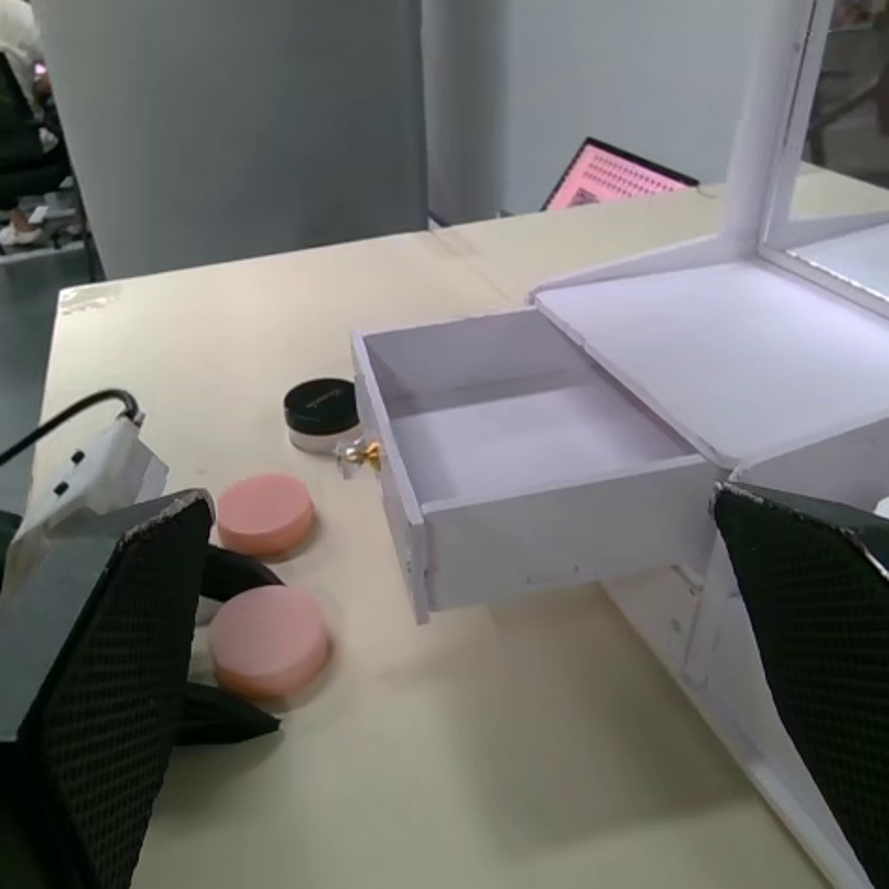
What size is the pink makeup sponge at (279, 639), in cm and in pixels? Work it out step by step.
Real size ≈ 4.8 cm
Edges: (213, 657), (326, 628)
Size in the image = √((326 - 213)² + (657 - 628)²) = 117 px
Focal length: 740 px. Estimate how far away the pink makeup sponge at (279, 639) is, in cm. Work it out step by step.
Distance from the camera = focal length × real size / size in the image = 740 × 4.8 / 117 = 30.4 cm
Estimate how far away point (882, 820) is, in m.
0.07
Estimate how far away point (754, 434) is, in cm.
23.8
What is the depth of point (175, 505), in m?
0.09
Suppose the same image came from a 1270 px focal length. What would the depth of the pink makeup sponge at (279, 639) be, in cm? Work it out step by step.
Distance from the camera = focal length × real size / size in the image = 1270 × 4.8 / 117 = 52.1 cm
